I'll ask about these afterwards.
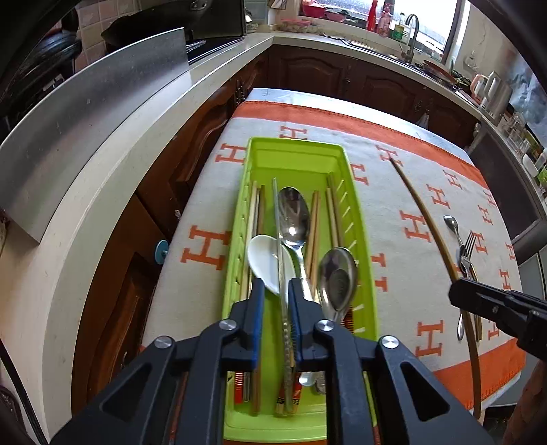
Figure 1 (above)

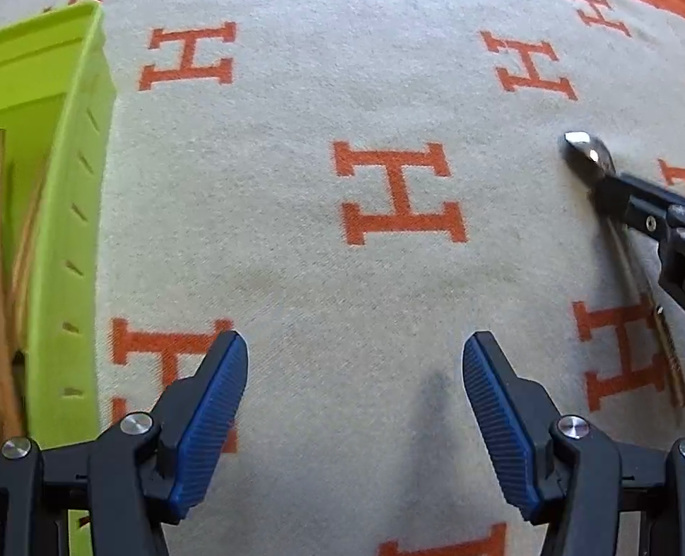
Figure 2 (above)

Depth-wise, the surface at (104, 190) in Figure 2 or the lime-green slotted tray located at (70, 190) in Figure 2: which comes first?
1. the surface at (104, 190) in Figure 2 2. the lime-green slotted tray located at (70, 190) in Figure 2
2. the lime-green slotted tray located at (70, 190) in Figure 2

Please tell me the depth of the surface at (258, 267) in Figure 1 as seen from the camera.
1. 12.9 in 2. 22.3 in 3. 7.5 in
3. 7.5 in

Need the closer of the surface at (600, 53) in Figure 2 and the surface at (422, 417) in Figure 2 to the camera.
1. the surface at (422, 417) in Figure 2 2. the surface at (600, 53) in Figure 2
1. the surface at (422, 417) in Figure 2

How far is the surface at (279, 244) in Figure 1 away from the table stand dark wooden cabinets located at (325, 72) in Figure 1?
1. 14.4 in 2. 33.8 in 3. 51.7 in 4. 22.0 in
2. 33.8 in

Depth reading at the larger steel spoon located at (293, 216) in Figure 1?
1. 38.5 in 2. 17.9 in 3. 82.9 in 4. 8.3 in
4. 8.3 in

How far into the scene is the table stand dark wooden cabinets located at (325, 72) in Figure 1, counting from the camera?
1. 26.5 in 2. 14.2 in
1. 26.5 in

